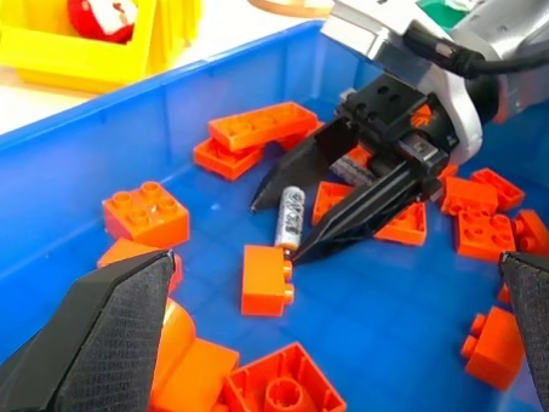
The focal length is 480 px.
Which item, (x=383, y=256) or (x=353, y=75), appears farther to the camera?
(x=353, y=75)

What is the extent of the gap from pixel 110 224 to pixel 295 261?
0.092 metres

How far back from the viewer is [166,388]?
0.162 m

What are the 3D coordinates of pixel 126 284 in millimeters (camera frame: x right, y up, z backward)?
(-24, -13, -79)

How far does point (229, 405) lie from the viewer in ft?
0.538

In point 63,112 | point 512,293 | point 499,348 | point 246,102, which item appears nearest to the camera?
point 512,293

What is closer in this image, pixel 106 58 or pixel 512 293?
pixel 512 293

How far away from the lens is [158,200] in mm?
237

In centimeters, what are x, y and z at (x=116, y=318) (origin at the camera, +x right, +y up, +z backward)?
(-2.4, -1.8, -7.4)

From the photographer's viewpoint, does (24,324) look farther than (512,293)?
Yes

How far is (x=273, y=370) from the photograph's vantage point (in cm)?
17.3

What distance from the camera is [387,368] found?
0.196m

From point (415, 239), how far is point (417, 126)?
6.0cm

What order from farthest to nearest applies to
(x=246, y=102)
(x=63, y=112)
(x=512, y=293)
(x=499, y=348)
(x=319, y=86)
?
1. (x=319, y=86)
2. (x=246, y=102)
3. (x=63, y=112)
4. (x=499, y=348)
5. (x=512, y=293)

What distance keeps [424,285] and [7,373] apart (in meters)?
0.207

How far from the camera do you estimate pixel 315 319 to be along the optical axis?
0.700 feet

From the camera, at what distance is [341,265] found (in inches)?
9.49

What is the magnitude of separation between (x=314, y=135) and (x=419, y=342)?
13.2 cm

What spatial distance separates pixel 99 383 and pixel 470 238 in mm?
228

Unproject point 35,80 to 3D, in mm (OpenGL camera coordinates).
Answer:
(-181, 95, -373)

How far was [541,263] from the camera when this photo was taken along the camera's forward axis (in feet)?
0.289

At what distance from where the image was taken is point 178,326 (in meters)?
0.169

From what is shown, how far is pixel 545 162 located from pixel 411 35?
16.8 cm
